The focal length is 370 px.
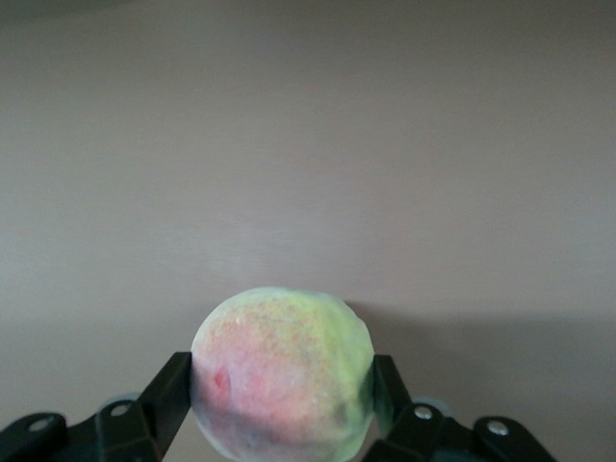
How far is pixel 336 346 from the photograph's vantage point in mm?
142

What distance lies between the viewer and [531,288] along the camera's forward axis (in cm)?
21.0

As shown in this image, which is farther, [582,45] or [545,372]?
[582,45]

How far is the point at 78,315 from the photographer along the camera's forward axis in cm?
25.1

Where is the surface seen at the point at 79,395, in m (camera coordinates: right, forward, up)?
(-0.151, 0.242, -0.107)

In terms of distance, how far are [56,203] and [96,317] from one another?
8.9cm

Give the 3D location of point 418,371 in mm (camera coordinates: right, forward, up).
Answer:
(62, 213, -80)

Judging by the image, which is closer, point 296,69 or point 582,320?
point 582,320

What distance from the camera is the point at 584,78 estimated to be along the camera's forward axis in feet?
0.730

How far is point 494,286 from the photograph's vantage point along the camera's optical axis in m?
0.213

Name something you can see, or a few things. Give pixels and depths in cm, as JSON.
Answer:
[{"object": "pink blush", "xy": [281, 371], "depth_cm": 13.4}]

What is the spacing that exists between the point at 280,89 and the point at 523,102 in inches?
6.07

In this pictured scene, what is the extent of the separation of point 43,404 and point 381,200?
259 mm

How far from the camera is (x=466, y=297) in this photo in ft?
0.705

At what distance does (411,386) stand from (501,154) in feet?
0.484

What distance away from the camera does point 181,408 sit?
0.460 feet

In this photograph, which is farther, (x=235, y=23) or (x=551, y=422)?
(x=235, y=23)

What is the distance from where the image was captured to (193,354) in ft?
0.494
